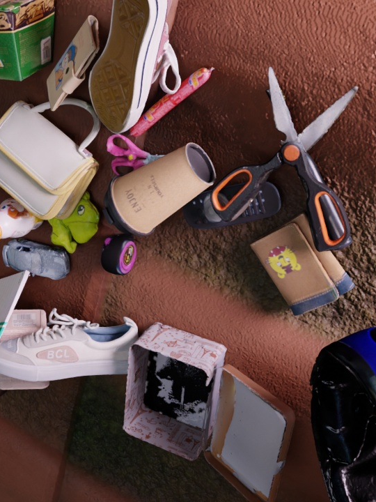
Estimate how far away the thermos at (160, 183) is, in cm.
85.1
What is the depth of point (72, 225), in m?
0.97
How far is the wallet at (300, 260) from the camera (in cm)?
82.2
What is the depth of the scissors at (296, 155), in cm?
76.5
